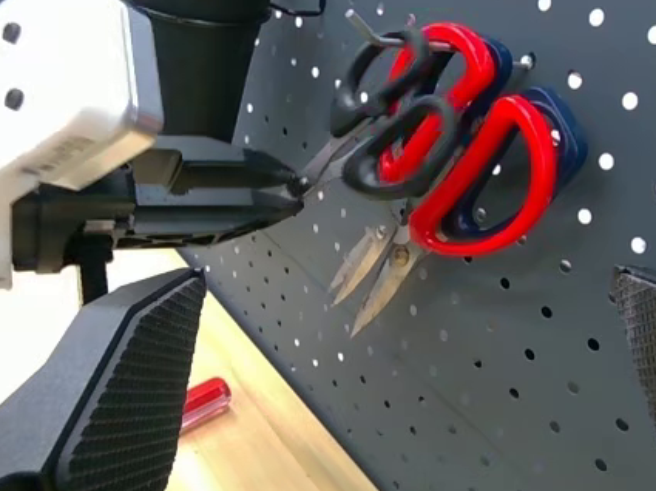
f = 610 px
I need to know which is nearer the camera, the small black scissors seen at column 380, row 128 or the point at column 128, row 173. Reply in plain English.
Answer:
The point at column 128, row 173 is the nearer one.
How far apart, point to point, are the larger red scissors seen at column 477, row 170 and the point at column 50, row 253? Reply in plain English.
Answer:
Just about 151mm.
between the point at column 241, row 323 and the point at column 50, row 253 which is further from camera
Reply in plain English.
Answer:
The point at column 241, row 323 is further.
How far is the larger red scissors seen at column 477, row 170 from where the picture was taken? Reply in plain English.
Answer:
224mm or so.
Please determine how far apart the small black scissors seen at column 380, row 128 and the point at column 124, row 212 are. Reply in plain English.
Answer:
It comes to 99mm.
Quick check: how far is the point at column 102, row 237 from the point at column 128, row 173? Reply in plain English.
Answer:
Looks like 26mm.
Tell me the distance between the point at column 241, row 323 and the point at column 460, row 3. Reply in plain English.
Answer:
They're about 331mm apart.
